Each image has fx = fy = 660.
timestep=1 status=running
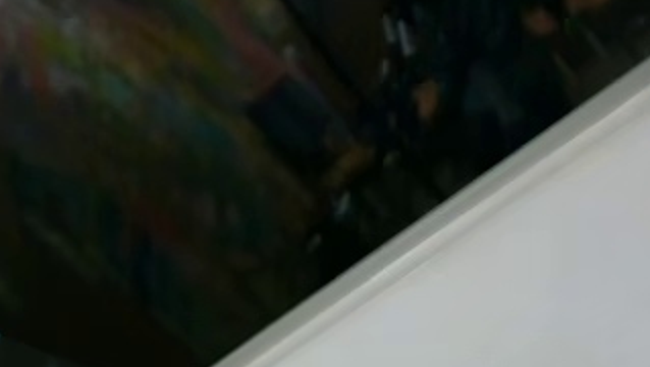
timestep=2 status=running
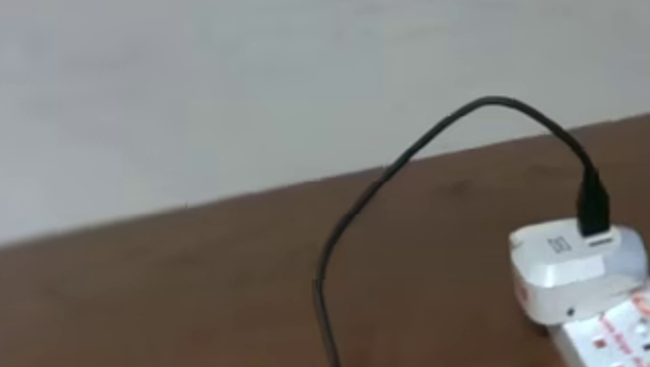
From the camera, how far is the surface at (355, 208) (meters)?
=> 0.546 metres
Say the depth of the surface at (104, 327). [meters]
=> 0.478 metres
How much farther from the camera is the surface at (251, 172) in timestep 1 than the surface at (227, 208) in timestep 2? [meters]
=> 0.276 metres
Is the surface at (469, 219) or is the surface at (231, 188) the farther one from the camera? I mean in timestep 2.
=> The surface at (231, 188)
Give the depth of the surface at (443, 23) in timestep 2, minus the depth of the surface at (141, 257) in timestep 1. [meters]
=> -0.359 metres
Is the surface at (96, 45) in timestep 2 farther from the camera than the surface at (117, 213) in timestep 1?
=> Nope
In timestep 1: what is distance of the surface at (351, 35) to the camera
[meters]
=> 0.829 metres
